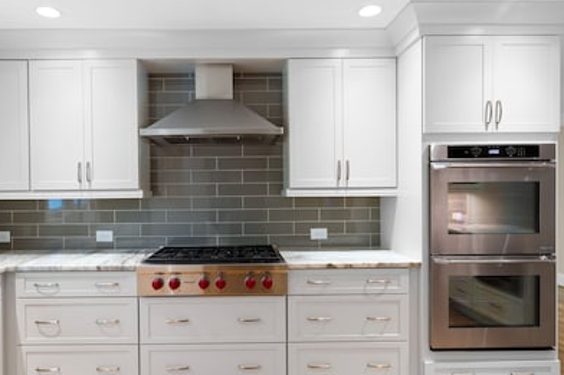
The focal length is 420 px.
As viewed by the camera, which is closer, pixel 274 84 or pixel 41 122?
pixel 41 122

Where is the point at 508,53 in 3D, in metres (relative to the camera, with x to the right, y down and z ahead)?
(1.37, -0.82, 2.77)

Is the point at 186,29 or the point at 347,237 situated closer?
the point at 186,29

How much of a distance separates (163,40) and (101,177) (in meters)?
1.03

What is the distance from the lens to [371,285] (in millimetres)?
2689

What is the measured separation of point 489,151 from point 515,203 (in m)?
0.36

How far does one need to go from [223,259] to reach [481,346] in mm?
1666

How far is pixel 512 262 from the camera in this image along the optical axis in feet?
8.85

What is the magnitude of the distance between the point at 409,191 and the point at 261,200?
1.08 m

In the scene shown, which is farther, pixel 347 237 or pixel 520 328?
pixel 347 237

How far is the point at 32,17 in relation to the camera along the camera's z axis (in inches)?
98.3

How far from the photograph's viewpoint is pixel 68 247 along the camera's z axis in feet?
10.1

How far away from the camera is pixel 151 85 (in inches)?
125

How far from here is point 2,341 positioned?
2.36m

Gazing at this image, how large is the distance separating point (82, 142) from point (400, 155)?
220 cm

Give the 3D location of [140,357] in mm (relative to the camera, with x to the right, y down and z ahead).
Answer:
(-897, 1069, 2514)

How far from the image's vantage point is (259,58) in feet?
9.58

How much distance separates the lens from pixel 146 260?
8.49 feet

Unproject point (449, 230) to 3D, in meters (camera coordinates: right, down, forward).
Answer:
(1.00, 0.27, 2.67)

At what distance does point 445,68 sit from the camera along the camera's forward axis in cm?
272

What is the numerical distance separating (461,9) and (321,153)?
1.18 meters
